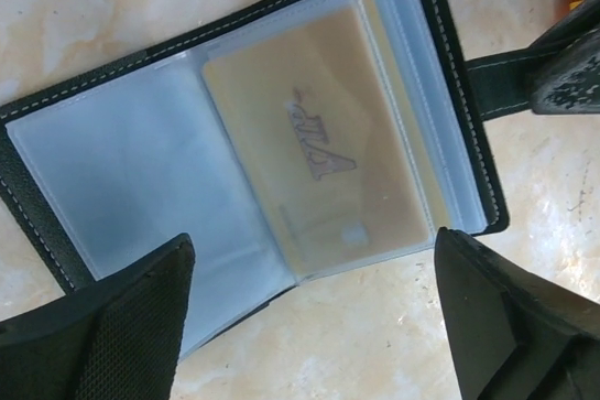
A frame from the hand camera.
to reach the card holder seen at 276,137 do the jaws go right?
no
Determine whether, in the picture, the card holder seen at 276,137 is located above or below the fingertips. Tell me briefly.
In the picture, the card holder seen at 276,137 is above the fingertips.
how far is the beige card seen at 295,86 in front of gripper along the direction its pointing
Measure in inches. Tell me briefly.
About 1.7 inches along the axis.
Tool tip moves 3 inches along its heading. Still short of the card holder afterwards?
no
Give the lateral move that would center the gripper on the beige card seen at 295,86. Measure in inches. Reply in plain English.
0.3 inches to the left to line up with the beige card seen at 295,86.
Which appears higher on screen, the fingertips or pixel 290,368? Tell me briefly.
In the image, the fingertips appear higher than pixel 290,368.
